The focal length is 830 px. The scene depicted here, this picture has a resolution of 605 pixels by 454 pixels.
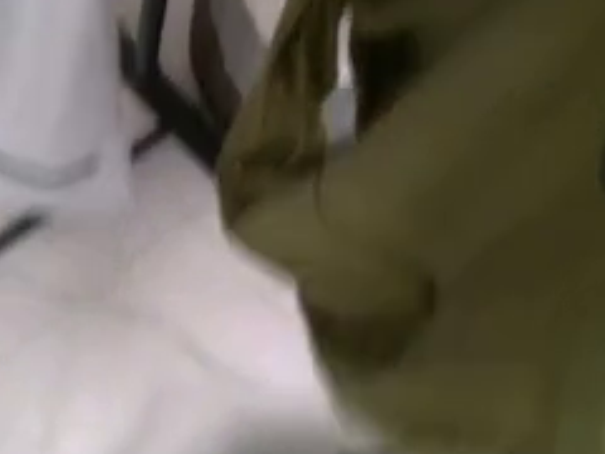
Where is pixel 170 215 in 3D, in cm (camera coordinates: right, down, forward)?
(-14.1, -1.2, 85.6)

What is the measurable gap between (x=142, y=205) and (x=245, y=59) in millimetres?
238

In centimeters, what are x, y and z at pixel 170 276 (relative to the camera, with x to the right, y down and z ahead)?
(-13.6, 4.9, 83.1)

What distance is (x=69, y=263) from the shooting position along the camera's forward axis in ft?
2.649

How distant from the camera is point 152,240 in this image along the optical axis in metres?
0.840

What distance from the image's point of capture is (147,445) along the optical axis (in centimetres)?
76.5

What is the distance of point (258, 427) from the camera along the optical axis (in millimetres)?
798

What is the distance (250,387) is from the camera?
0.811 meters

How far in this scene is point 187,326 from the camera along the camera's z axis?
0.816 metres

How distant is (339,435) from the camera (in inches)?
32.06

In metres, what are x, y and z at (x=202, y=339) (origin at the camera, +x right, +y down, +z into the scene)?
(-0.100, 0.110, 0.815)

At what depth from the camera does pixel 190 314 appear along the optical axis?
0.822 metres

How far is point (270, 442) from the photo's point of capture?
0.796 metres
